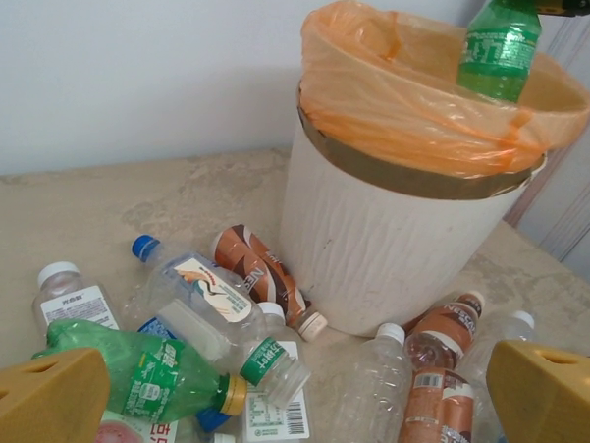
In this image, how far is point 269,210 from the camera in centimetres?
61.7

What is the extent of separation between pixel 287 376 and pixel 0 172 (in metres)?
0.55

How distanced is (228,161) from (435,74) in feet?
1.26

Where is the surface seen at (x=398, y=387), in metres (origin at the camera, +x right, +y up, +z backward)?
(0.095, -0.153, -0.352)

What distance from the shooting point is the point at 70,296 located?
0.37m

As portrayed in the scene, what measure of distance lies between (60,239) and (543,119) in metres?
0.53

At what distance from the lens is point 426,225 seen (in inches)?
13.18

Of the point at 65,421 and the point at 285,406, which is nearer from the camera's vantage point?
the point at 65,421

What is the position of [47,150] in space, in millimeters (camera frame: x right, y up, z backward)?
(-387, 110, -588)

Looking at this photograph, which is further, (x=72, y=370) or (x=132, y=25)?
(x=132, y=25)

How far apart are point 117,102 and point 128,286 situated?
1.029ft

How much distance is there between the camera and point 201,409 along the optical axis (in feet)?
0.99

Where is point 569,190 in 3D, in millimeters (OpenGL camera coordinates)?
(506, 58, -702)

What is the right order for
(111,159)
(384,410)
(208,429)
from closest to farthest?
(208,429) → (384,410) → (111,159)

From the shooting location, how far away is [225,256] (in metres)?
0.45

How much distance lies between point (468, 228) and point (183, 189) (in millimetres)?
435

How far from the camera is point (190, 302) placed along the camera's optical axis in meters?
0.33

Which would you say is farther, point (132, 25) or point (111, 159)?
point (111, 159)

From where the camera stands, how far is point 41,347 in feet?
1.21

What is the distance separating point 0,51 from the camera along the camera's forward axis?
48.6 centimetres

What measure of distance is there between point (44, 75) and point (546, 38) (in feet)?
2.76

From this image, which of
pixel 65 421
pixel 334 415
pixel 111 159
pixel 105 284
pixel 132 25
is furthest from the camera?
pixel 111 159

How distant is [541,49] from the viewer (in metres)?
0.71
